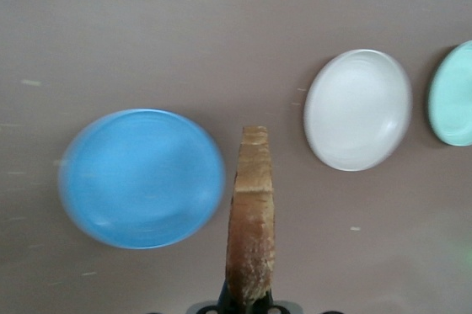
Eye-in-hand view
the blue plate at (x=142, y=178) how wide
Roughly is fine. about 9 inches
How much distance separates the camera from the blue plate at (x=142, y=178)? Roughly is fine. about 18 inches
